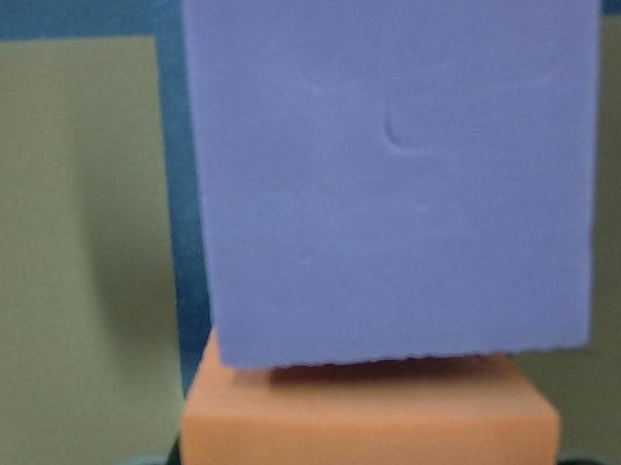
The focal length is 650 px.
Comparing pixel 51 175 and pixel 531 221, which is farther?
pixel 51 175

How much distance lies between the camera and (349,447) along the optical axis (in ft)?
0.326

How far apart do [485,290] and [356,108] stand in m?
0.031

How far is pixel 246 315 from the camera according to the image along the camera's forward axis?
94 millimetres

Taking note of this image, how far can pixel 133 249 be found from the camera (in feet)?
0.541

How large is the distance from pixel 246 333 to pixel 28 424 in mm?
111

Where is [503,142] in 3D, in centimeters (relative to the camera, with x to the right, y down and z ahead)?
(2.6, -1.2, 8.8)

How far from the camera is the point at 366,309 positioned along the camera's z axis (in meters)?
0.093

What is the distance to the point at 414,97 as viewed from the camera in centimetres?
8.7

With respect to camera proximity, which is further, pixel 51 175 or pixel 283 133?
pixel 51 175

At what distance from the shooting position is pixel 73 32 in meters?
0.155

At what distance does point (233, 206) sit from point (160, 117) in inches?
3.02

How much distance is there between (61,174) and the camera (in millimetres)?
161

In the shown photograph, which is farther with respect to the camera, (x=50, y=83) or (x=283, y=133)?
(x=50, y=83)

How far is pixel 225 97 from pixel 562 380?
12.7cm

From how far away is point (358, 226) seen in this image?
91 mm

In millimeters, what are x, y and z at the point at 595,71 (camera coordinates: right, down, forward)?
(38, -22, 88)

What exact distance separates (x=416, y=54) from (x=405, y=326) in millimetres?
38

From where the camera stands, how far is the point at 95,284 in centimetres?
16.7

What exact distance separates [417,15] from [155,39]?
3.47 inches

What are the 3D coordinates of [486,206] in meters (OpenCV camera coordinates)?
(0.024, -0.004, 0.090)
